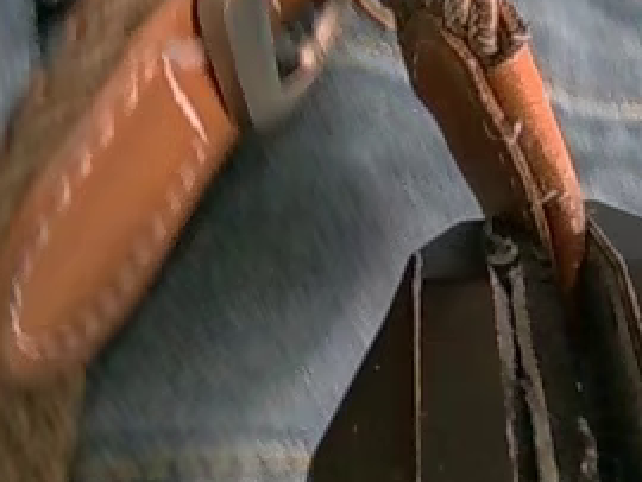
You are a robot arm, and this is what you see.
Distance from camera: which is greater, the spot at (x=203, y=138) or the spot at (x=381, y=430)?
spot at (x=203, y=138)

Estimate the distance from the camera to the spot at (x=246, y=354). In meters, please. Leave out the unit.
0.121

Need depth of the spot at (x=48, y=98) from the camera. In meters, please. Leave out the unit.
0.082

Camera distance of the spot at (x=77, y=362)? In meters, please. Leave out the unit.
0.091

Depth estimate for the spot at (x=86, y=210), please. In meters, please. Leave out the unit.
0.080

